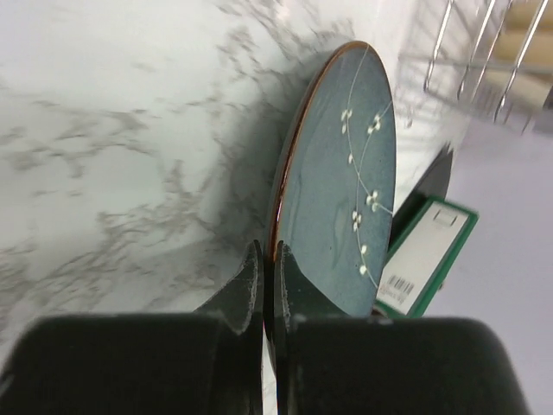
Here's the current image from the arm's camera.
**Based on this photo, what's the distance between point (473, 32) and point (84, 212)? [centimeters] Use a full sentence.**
The 3D distance between point (473, 32) and point (84, 212) comes to 45.9 centimeters.

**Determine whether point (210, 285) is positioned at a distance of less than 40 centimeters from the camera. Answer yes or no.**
Yes.

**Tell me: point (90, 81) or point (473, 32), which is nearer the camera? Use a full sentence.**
Comparing point (90, 81) and point (473, 32), the smaller distance from the camera belongs to point (90, 81).

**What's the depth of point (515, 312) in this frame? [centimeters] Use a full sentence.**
From the viewpoint of this photo, point (515, 312) is 58.1 centimeters away.

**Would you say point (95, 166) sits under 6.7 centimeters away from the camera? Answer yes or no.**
No.

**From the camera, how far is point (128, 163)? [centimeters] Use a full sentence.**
The camera depth at point (128, 163) is 12.0 centimeters.

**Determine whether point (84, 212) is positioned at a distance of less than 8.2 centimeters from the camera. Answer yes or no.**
No.

